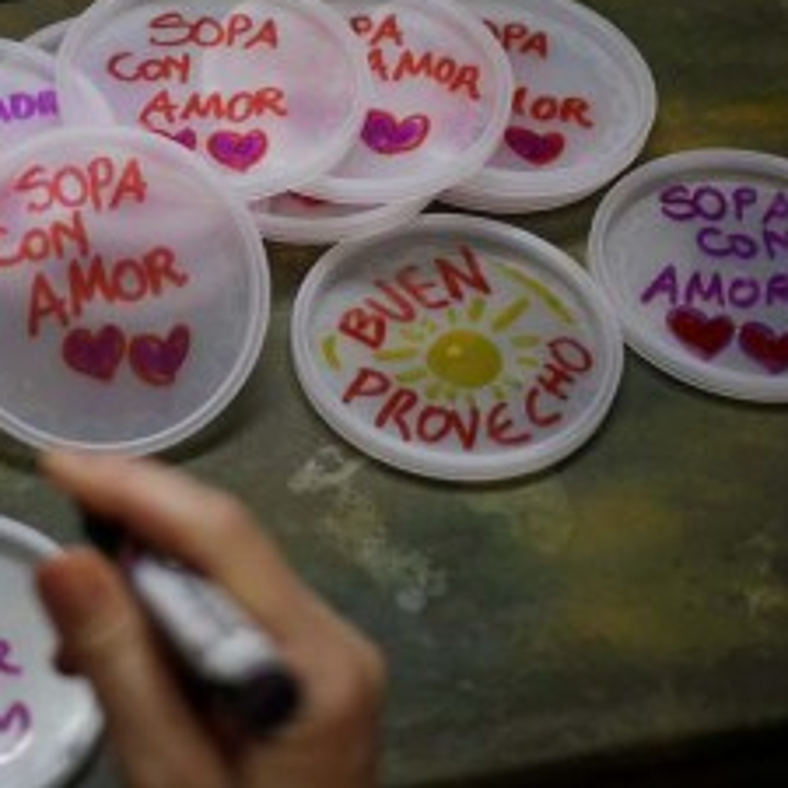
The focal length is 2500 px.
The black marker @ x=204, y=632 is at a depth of 72.1 centimetres.
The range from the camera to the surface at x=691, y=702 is 82.5 centimetres.
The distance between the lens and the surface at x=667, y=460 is 89.2 centimetres.
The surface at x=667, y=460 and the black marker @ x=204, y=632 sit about 24.6 centimetres from each other.
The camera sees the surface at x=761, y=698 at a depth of 82.6 centimetres.
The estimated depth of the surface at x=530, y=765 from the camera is 80.9 centimetres.
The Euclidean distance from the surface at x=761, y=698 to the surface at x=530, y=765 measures 8.3 centimetres.
